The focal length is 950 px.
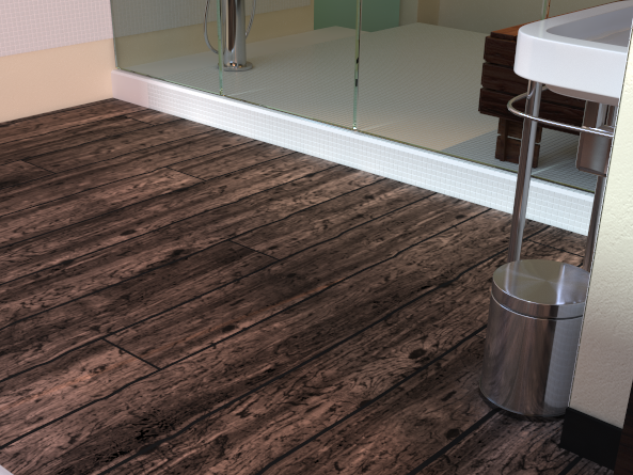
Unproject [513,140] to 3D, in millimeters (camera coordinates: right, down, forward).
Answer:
(612, -301, 2911)

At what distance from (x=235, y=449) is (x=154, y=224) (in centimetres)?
117

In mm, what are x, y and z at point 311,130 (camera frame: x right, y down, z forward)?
(-19, -389, 3451)

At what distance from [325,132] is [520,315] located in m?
1.70

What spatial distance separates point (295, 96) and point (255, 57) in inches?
9.0

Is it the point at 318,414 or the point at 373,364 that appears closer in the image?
the point at 318,414

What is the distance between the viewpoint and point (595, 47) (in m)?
1.70

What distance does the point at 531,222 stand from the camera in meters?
2.92

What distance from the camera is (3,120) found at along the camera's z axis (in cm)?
384

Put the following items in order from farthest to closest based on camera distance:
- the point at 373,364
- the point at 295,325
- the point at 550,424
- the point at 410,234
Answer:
the point at 410,234 → the point at 295,325 → the point at 373,364 → the point at 550,424

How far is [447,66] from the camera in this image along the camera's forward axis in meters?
2.99

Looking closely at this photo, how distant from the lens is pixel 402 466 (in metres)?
1.80

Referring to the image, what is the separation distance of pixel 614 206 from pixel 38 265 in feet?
5.30

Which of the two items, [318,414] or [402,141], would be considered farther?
[402,141]

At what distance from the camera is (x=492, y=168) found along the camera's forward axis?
3.01 m

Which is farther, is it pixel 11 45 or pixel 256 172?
pixel 11 45

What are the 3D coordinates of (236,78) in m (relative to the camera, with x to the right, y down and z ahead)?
(-0.31, -0.61, 3.67)

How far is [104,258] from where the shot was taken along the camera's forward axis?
2.64m

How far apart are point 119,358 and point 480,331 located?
33.6 inches

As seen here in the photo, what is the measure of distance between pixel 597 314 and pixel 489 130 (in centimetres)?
135

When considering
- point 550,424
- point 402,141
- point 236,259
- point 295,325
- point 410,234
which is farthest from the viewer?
point 402,141

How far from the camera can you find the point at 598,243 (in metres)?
1.64

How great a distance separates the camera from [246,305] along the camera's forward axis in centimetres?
239
